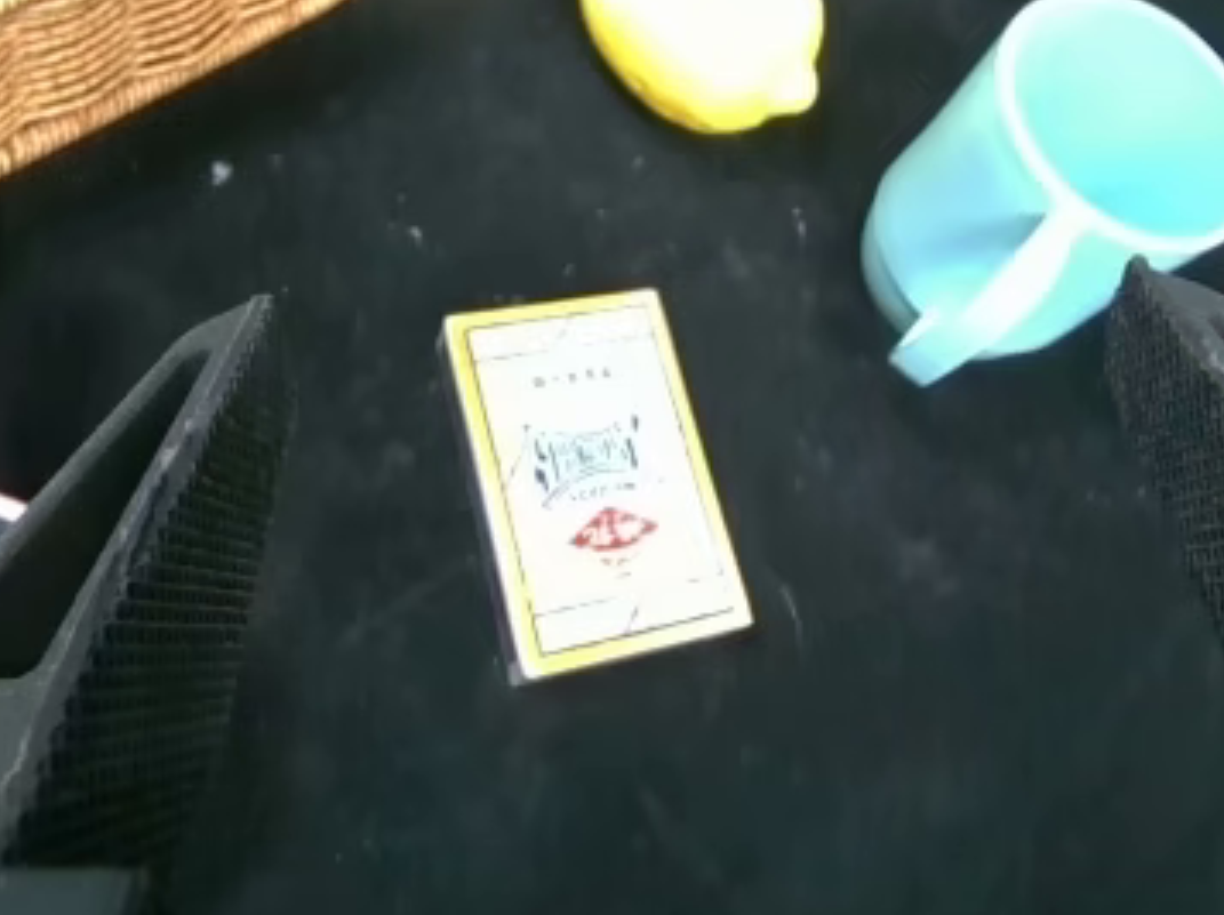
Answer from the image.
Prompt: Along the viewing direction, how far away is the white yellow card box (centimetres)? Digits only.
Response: 28.5

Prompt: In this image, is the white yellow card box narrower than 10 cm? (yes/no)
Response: yes

